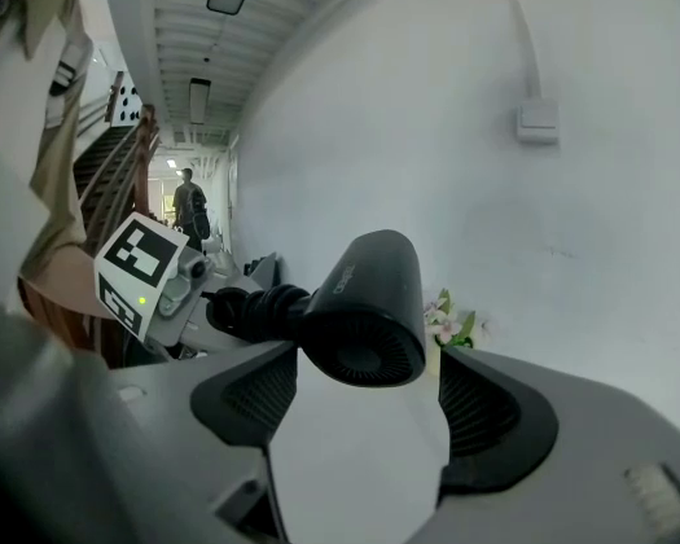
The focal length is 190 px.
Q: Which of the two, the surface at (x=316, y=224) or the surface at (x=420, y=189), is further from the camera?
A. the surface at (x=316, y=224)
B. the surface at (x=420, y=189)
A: A. the surface at (x=316, y=224)
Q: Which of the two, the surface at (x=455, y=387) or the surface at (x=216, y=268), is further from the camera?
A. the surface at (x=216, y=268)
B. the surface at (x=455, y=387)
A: A. the surface at (x=216, y=268)
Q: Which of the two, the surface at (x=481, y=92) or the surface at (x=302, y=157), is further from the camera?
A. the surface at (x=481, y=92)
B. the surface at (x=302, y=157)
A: B. the surface at (x=302, y=157)
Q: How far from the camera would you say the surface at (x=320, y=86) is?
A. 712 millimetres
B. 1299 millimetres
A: A. 712 millimetres
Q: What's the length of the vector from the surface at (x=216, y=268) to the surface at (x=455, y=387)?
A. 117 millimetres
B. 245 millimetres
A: B. 245 millimetres
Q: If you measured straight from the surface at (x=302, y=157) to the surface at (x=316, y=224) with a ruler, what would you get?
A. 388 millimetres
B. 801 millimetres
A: A. 388 millimetres
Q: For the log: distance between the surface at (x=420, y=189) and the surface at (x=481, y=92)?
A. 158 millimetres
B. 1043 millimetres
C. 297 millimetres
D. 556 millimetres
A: C. 297 millimetres
